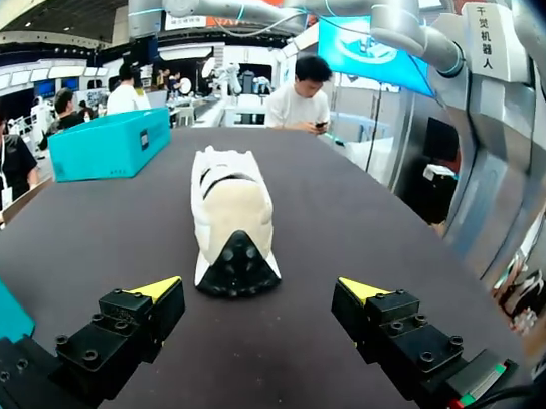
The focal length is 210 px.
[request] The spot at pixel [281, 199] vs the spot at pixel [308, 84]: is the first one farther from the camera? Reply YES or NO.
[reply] NO
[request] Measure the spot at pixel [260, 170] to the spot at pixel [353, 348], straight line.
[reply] 444 mm
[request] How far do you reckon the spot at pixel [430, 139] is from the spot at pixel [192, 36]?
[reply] 7534 mm
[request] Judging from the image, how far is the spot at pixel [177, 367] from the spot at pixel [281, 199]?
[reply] 327 mm
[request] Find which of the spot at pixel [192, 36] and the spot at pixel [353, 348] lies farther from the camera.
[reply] The spot at pixel [192, 36]
